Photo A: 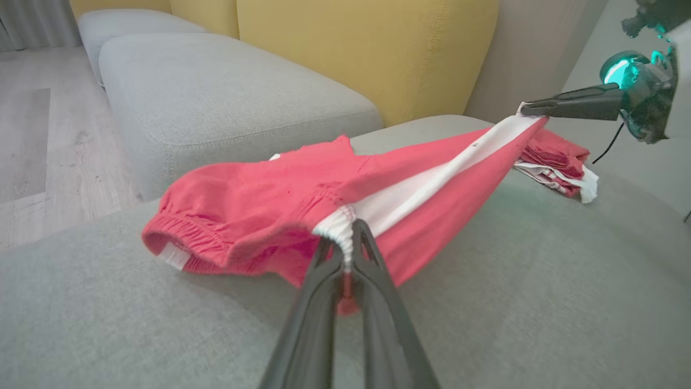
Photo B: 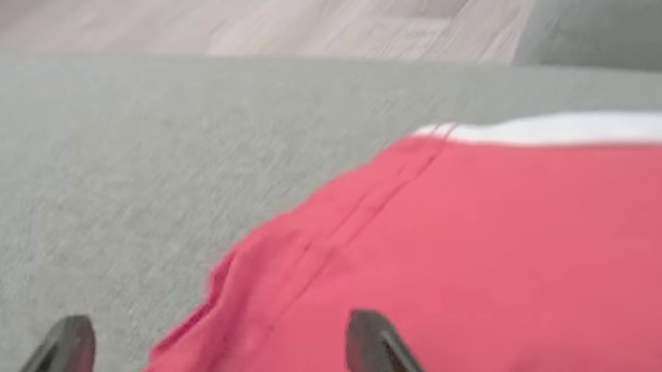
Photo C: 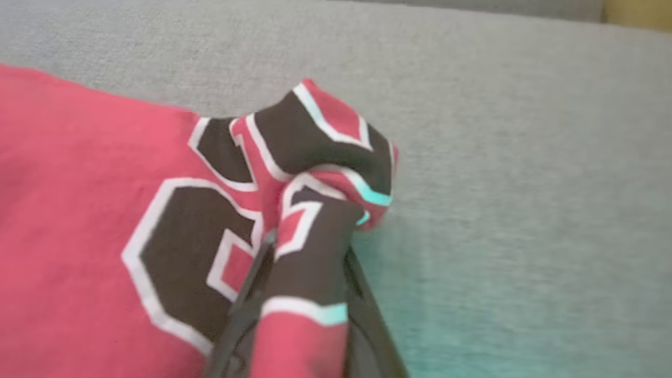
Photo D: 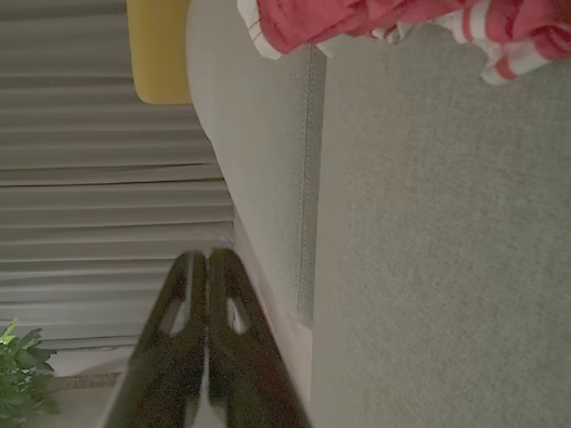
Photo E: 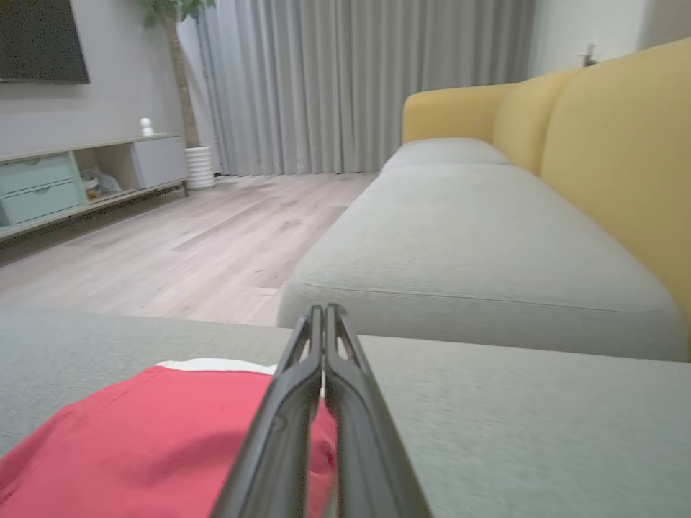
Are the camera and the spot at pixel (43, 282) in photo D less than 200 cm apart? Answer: no
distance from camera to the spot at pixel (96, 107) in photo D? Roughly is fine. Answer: About 346 cm.
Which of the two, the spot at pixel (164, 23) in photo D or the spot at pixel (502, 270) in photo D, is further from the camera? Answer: Farther: the spot at pixel (164, 23) in photo D
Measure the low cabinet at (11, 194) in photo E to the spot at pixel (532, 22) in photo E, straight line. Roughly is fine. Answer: That's roughly 359 cm.
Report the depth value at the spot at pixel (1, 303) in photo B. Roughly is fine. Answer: 20 cm.
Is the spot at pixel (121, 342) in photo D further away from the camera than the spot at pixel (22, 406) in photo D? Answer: yes
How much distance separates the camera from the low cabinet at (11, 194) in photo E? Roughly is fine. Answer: Close to 160 cm.
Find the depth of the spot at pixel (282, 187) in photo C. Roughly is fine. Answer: I'd say 10 cm.
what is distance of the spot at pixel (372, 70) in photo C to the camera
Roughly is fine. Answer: 19 cm from the camera.
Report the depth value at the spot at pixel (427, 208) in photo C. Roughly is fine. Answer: Roughly 14 cm from the viewpoint.
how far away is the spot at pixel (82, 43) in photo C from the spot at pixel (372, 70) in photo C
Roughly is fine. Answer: That's roughly 14 cm.
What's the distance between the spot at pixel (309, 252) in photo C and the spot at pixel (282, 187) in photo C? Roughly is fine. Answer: Somewhere around 3 cm.
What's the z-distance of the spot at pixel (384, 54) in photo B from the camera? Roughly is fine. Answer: About 110 cm.
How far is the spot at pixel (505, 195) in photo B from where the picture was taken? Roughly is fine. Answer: The spot at pixel (505, 195) in photo B sits about 16 cm away.
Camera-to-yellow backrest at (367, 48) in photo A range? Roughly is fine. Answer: It's about 73 cm away.
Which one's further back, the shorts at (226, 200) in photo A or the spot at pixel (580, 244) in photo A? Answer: The spot at pixel (580, 244) in photo A is the farther one.
